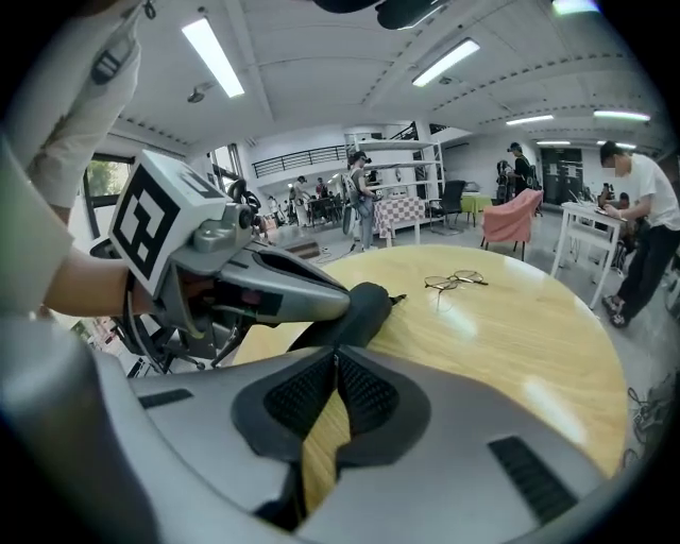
### How much distance separates the camera from pixel (419, 218)?
83.2 in

### Next, the distance between pixel (389, 284) and pixel (439, 328).
5.4 in

### Estimate the extra distance from the camera to pixel (439, 328) compared with pixel (216, 278).
3.7 in

### Give me the range from the camera to pixel (453, 185).
87.7 in

### Give an estimate of the distance between pixel (216, 278) and pixel (353, 335).
4.4 in

